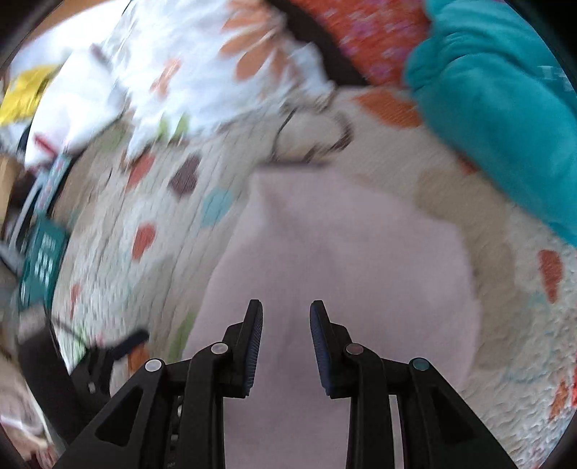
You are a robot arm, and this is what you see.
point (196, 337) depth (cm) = 16
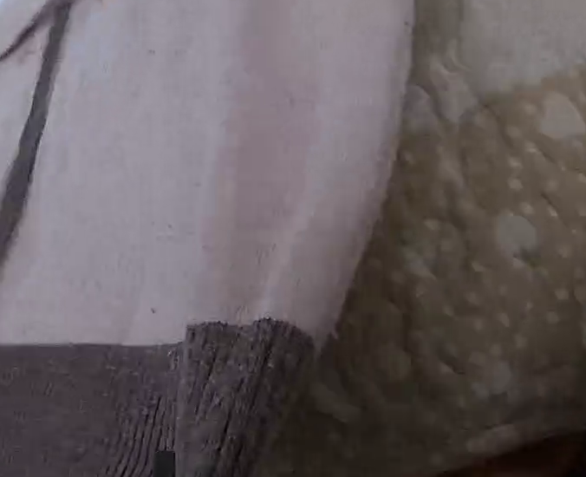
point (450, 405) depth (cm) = 13
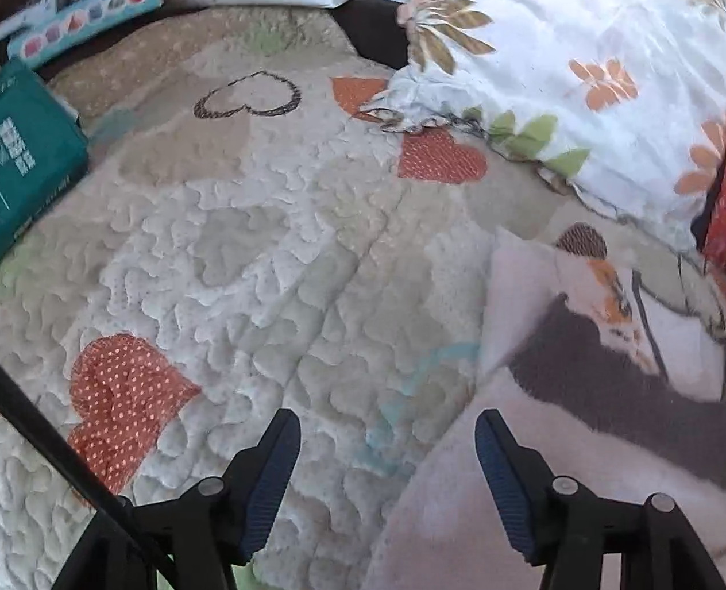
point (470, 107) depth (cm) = 30
